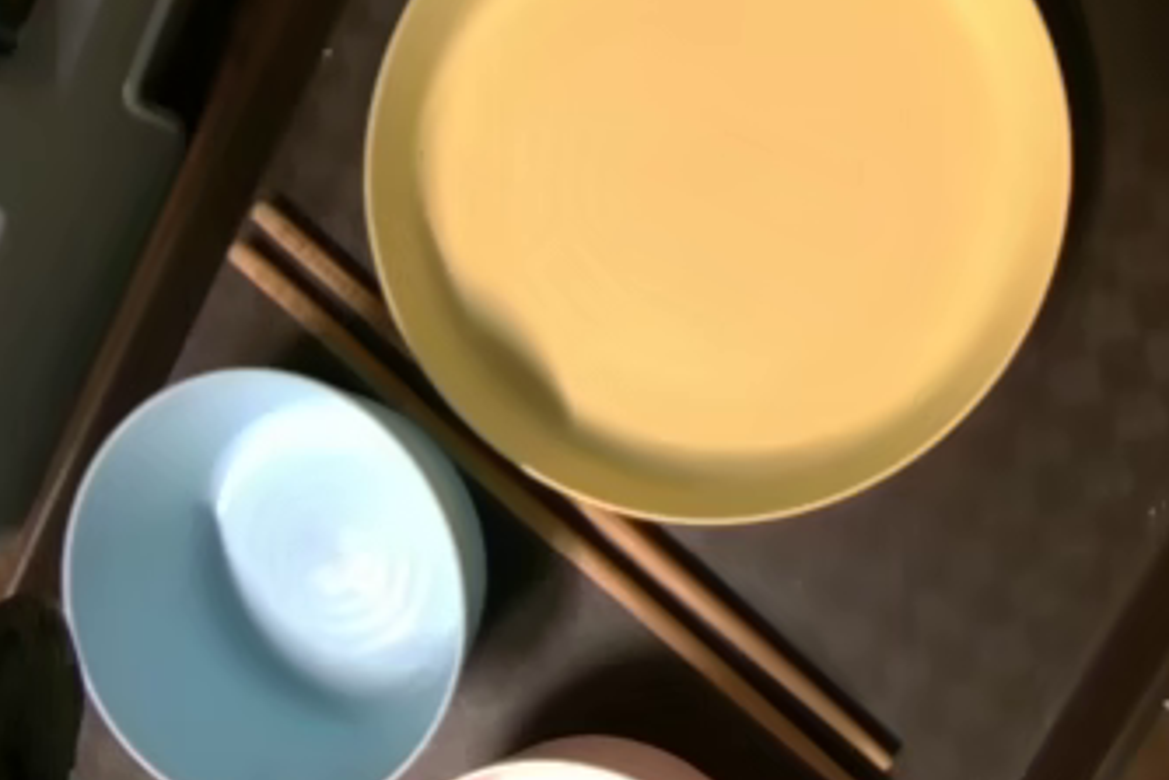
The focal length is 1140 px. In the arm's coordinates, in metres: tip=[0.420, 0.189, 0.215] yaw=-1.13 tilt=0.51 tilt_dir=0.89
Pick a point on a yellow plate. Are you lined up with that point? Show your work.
Yellow plate: at (722, 110)
Going straight down, the gripper lands at: (817, 437)
Offset right in the image: about -0.027 m
Offset up in the image: about 0.089 m
Image right, in the arm's axes = (cos(yaw), sin(yaw)) = (cos(-1.13), sin(-1.13)) = (0.427, -0.904)
Image up, in the arm's axes = (-sin(yaw), cos(yaw)) = (0.904, 0.427)
Move = offset right * image right + offset up * image up = -0.027 * (0.427, -0.904) + 0.089 * (0.904, 0.427) = (0.069, 0.062) m
Target = tip + move = (0.420, 0.189) + (0.069, 0.062) = (0.489, 0.251) m
Length of the move = sqrt(0.069^2 + 0.062^2) = 0.093 m
Lined up (within 0.02 m)? 0.093 >= 0.02, so no
